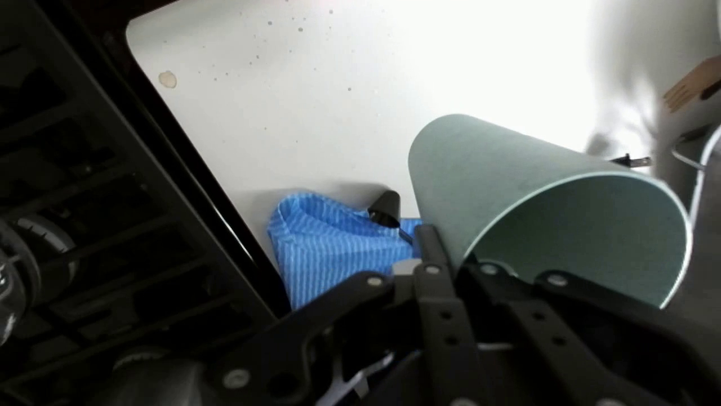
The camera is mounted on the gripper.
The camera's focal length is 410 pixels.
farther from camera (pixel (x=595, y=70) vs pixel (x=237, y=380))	pixel (x=595, y=70)
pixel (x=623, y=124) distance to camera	38.4 centimetres
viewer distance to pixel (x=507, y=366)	9.0 centimetres
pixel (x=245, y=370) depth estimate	8.6 centimetres
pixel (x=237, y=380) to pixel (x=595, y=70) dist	37.7 centimetres
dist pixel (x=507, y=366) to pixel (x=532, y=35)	30.6 centimetres
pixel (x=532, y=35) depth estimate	32.5 centimetres
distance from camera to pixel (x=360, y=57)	31.3 centimetres
